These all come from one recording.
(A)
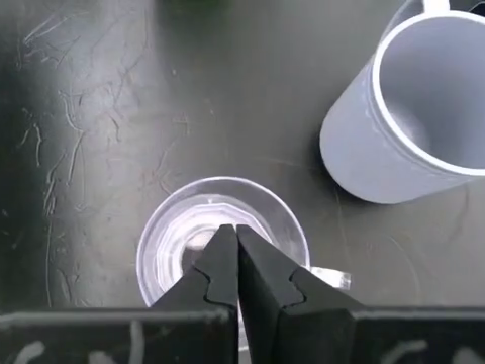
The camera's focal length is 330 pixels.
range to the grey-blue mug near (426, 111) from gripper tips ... 7.4 inches
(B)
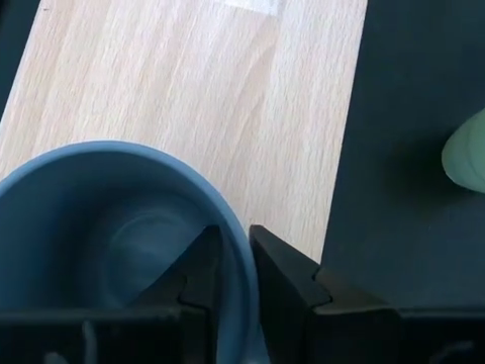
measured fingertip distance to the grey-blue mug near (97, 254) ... 2.8 inches
